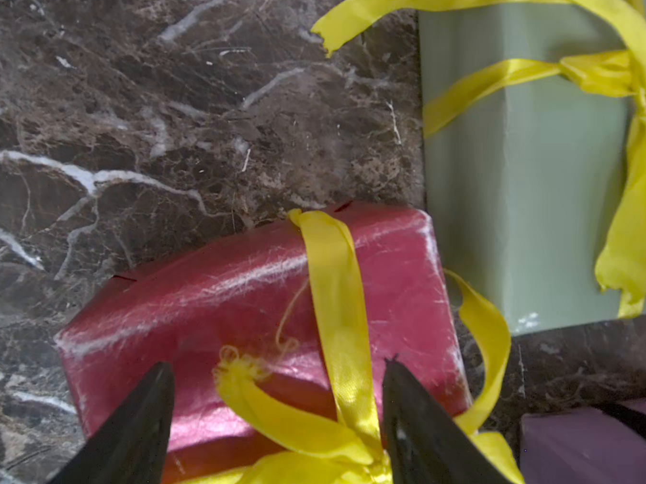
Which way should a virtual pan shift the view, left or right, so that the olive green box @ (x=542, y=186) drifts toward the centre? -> right
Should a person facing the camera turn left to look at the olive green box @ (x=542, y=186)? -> yes
